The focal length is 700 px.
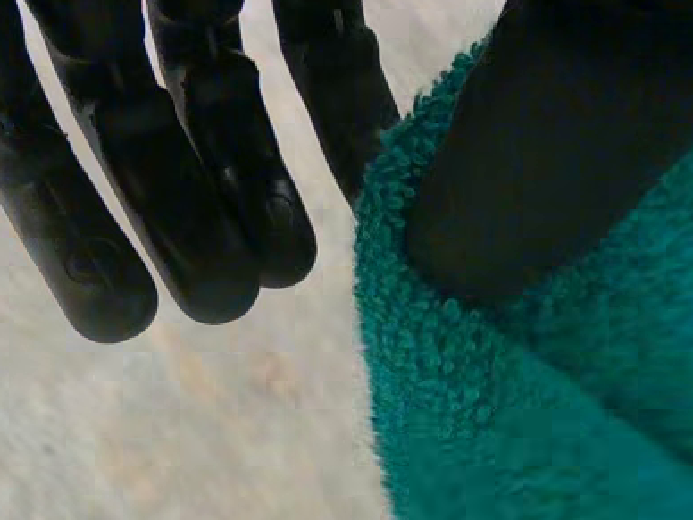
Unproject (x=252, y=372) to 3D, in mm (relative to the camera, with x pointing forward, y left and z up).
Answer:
(584, 80, -95)

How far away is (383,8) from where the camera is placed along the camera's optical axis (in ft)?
2.138

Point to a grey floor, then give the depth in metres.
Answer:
[170,486], 0.568 metres

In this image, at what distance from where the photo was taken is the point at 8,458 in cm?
57.7

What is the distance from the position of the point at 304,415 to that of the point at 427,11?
14.59 inches

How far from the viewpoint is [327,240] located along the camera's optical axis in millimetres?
605

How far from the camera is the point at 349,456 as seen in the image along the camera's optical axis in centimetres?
56.9

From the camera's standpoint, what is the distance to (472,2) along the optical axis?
2.127 ft

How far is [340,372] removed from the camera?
58.2 centimetres

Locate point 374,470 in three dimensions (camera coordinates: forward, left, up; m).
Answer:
(0.566, -0.023, -0.174)

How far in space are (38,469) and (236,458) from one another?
0.175m

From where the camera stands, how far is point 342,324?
23.28 inches

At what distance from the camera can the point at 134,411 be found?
0.581m
